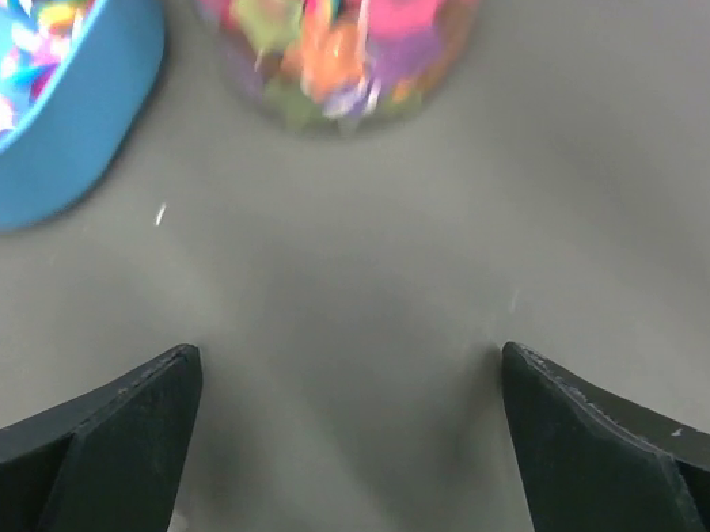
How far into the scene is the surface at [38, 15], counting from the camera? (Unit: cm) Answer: About 16.1 centimeters.
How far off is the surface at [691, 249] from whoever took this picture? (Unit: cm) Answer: About 15.3 centimeters.
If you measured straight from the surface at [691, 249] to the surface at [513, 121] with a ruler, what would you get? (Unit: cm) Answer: About 6.3 centimeters.
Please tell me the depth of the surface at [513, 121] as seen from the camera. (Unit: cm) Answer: About 16.2 centimeters.
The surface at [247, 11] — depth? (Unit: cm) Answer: About 13.5 centimeters.
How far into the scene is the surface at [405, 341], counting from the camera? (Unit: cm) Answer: About 14.8 centimeters.
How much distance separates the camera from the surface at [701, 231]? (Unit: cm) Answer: About 15.5 centimeters.
